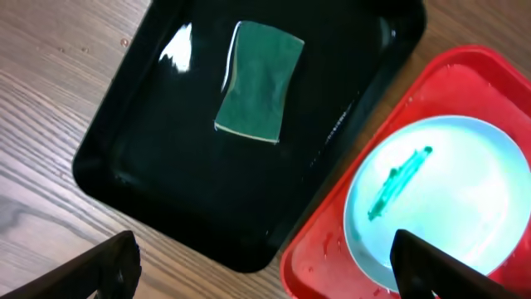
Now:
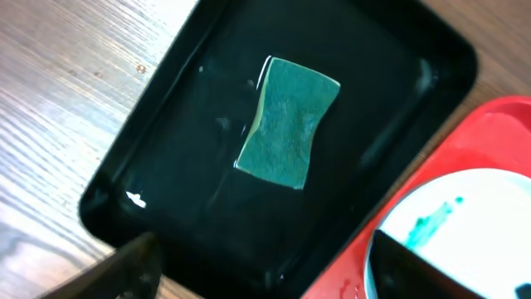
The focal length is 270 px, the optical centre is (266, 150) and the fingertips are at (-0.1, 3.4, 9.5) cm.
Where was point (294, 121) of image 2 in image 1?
[264, 78]
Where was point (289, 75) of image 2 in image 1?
[256, 36]
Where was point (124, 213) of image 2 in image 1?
[117, 179]
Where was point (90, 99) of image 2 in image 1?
[79, 73]
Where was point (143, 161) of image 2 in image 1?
[131, 128]
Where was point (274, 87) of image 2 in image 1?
[243, 49]
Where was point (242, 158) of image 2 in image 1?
[220, 116]
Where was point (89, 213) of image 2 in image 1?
[83, 175]
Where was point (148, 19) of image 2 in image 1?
out of view
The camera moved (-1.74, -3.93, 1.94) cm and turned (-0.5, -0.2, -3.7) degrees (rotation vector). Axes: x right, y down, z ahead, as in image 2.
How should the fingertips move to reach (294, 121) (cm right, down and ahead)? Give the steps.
In image 1: (264, 78)
Lens distortion: small
With the camera's turn undone = (264, 78) rotated by (0.5, 0.2, 3.7) degrees = (270, 76)
Disparity in y = 76 - 121 = -45 px
Pixels from centre = 76 - 150 = -74 px
Depth = (focal length * move down - pixels from centre * move ahead) / disparity = (270 * (-3.93) - (-74) * 1.94) / (-45) = (-1061.1 - (-143.56)) / (-45) = -917.54 / (-45) = 20.4 cm
Right of the camera = (x - centre x) * depth / focal length = (294 - 266) * 20.4 / 270 = 2.1 cm
Down from the camera = (y - centre y) * depth / focal length = (121 - 150) * 20.4 / 270 = -2.2 cm
From the fingertips = (right, down, depth) - fingertips = (2.1, -2.2, 20.4) - (-0.1, 3.4, 9.5) = (2.2, -5.6, 10.9) cm
If I closed now, would that point be between the fingertips? no
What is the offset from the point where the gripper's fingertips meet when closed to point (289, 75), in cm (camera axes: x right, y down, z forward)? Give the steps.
In image 1: (256, 36)
Lens distortion: small
With the camera's turn undone = (256, 36) rotated by (0.5, 0.2, 3.7) degrees = (264, 33)
Disparity in y = 33 - 75 = -42 px
Pixels from centre = 33 - 150 = -117 px
Depth = (focal length * move down - pixels from centre * move ahead) / disparity = (270 * (-3.93) - (-117) * 1.94) / (-42) = (-1061.1 - (-226.98)) / (-42) = -834.12 / (-42) = 19.9 cm
Right of the camera = (x - centre x) * depth / focal length = (289 - 266) * 19.9 / 270 = 1.7 cm
Down from the camera = (y - centre y) * depth / focal length = (75 - 150) * 19.9 / 270 = -5.5 cm
From the fingertips = (right, down, depth) - fingertips = (1.7, -5.5, 19.9) - (-0.1, 3.4, 9.5) = (1.8, -8.9, 10.4) cm
If I closed now, would that point be between the fingertips? no
